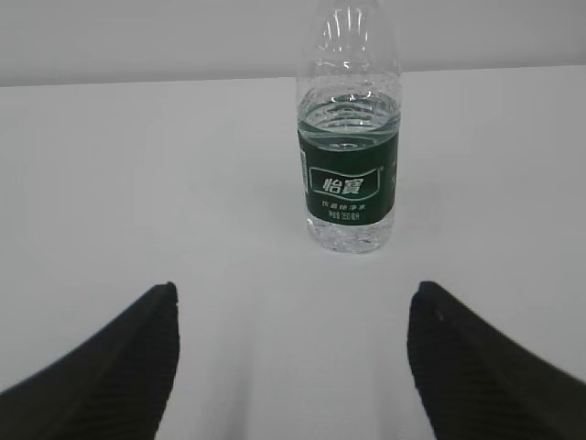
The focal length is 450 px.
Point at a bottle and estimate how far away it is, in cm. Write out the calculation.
Position in the image: (348, 137)
Edge pixels: (297, 126), (399, 126)
Span in pixels = 399 - 297 = 102 px
Real span ≈ 5.8 cm
Depth = focal length · real span / span in pixels = 450 · 5.8 / 102 = 25.6 cm
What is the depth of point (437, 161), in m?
0.375
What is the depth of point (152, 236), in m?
0.322
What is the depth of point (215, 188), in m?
0.363
